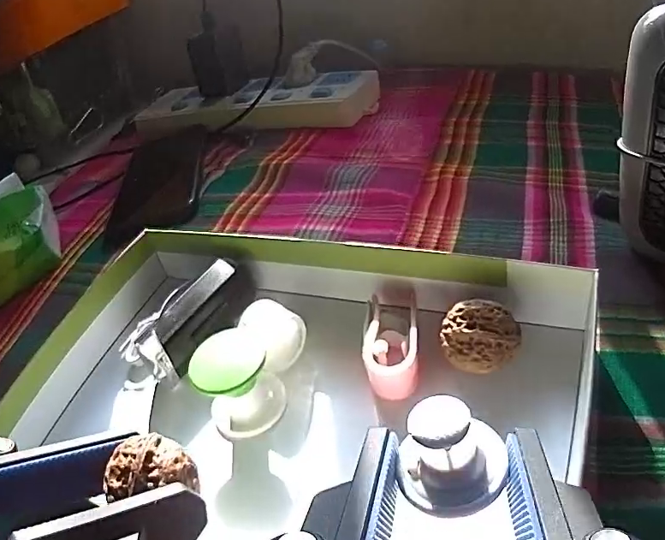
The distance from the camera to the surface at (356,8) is 521 mm.
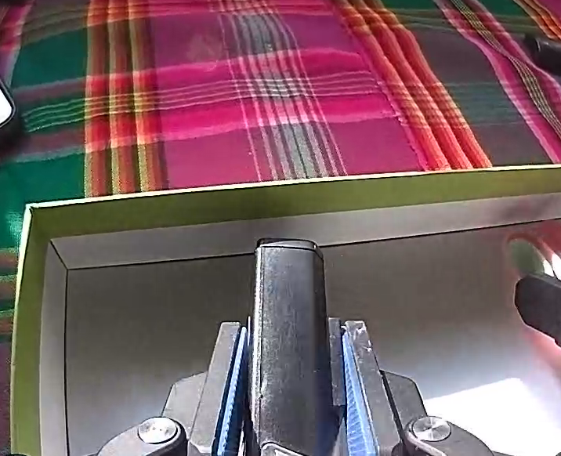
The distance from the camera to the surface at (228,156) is 174 mm.
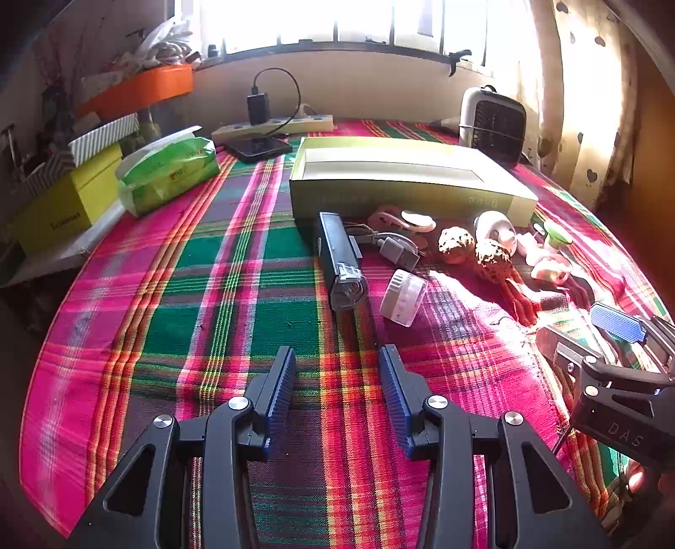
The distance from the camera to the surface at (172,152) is 254 mm.
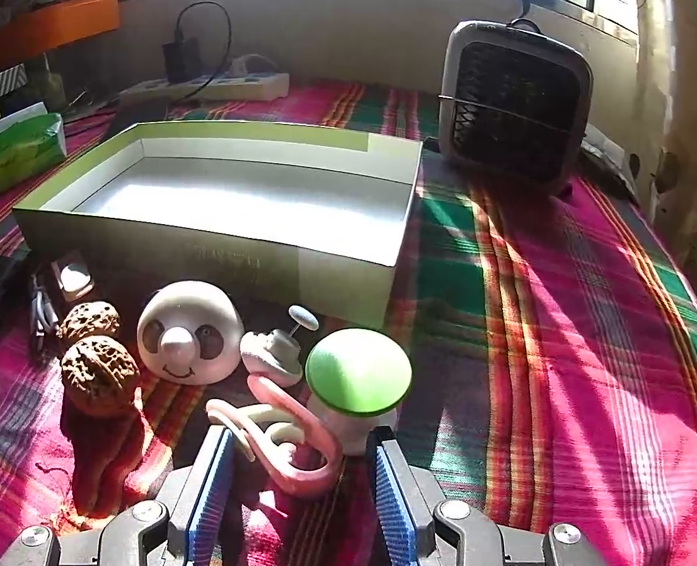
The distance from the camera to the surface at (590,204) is 317 mm.
